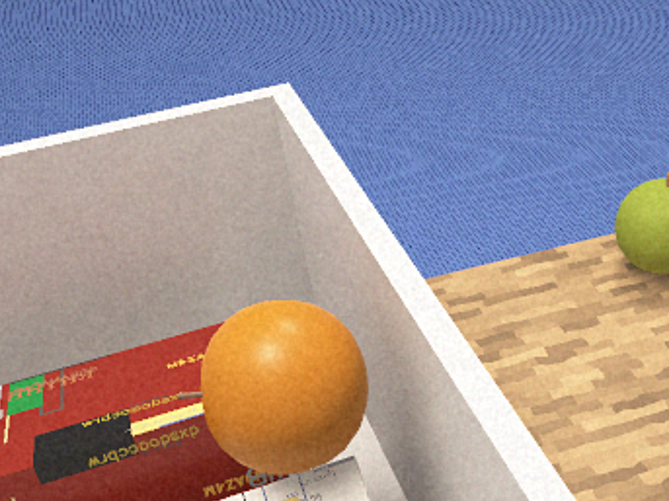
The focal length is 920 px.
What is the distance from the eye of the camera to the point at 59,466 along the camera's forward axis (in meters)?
0.45

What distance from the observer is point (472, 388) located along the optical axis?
31.9 cm

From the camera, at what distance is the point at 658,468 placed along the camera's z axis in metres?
0.49

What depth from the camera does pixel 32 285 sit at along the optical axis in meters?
0.57

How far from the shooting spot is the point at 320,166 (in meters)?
0.47

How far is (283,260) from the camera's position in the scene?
613 mm
